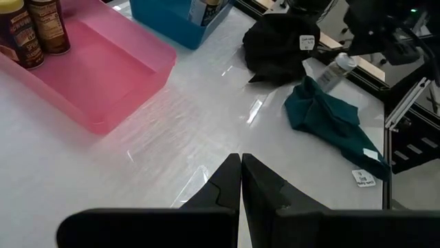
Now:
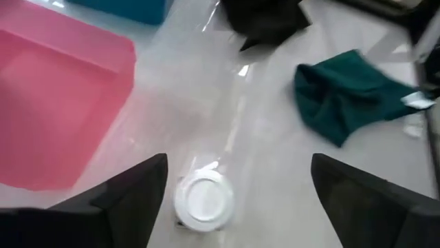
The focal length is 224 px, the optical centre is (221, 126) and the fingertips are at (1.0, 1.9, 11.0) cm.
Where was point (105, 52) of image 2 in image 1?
[154, 55]
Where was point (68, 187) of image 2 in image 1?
[101, 135]
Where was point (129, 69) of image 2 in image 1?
[169, 69]
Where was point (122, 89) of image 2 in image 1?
[158, 81]
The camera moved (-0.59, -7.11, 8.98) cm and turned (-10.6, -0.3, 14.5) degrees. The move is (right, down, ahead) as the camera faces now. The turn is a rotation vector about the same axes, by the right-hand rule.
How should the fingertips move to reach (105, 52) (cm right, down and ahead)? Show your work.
In image 1: (154, 55)
Lens distortion: small
With the camera's turn undone = (154, 55) rotated by (10.6, 0.3, -14.5) degrees = (128, 28)
Parallax in y = 28 - 52 = -24 px
Pixels from centre = 28 - 126 = -98 px
Depth = (focal length · move down - pixels from centre · move ahead) / parallax = (224 · (-7.11) - (-98) · 8.98) / (-24) = (-1592.64 - (-880.04)) / (-24) = -712.6 / (-24) = 29.7 cm
Right of the camera ≈ -15.6 cm
Down from the camera ≈ -9.8 cm
Offset = (right, down, depth) - fingertips = (-15.6, -9.8, 29.7) - (1.0, 1.9, 11.0) = (-16.6, -11.7, 18.7) cm
Is that point where the fingertips would close? no
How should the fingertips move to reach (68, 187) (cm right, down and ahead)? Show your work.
In image 1: (101, 135)
Lens distortion: small
With the camera's turn undone = (101, 135) rotated by (10.6, 0.3, -14.5) degrees = (104, 123)
Parallax in y = 123 - 187 = -64 px
Pixels from centre = 123 - 126 = -3 px
Depth = (focal length · move down - pixels from centre · move ahead) / parallax = (224 · (-7.11) - (-3) · 8.98) / (-64) = (-1592.64 - (-26.94)) / (-64) = -1565.7 / (-64) = 24.5 cm
Right of the camera ≈ -17.0 cm
Down from the camera ≈ 6.7 cm
Offset = (right, down, depth) - fingertips = (-17.0, 6.7, 24.5) - (1.0, 1.9, 11.0) = (-18.0, 4.8, 13.5) cm
Is that point where the fingertips would close? no
